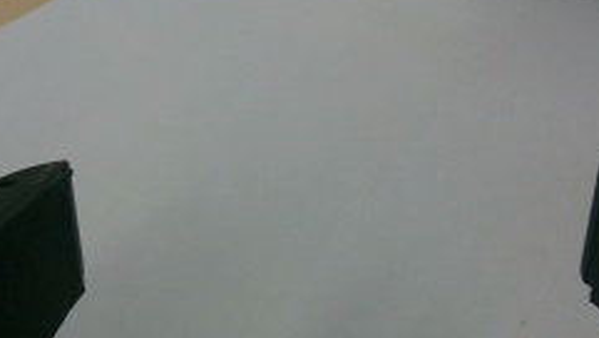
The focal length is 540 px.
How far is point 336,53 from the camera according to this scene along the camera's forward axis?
31.6 cm

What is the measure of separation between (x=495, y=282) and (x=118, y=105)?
0.210m

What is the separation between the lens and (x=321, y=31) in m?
0.333

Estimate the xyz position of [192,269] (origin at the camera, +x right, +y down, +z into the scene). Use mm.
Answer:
(-44, 41, 222)

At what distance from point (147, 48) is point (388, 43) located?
5.83 inches

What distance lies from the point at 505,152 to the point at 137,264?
17.4cm

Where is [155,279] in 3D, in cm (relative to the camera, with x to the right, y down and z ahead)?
(-5.9, 4.5, 22.0)

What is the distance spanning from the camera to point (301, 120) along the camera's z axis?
27.9cm

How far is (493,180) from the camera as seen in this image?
0.807ft

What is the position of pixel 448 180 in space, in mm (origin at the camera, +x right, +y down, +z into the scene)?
(68, 5, 247)

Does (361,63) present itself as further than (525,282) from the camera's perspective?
Yes

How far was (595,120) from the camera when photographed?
0.268 m

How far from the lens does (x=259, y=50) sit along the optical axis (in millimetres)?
323

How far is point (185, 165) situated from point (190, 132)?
0.074ft

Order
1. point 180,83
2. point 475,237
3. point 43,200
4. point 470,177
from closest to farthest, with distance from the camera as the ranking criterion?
point 43,200, point 475,237, point 470,177, point 180,83

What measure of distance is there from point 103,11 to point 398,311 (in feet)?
0.932

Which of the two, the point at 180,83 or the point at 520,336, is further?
the point at 180,83

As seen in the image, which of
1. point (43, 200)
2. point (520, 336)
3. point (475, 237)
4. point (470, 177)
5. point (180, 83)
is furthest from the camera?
point (180, 83)

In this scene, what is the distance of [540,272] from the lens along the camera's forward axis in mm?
214

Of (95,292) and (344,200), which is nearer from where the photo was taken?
(95,292)

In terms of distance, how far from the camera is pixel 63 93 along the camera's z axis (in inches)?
11.95

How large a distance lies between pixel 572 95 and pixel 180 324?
0.733ft

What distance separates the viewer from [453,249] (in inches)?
8.78
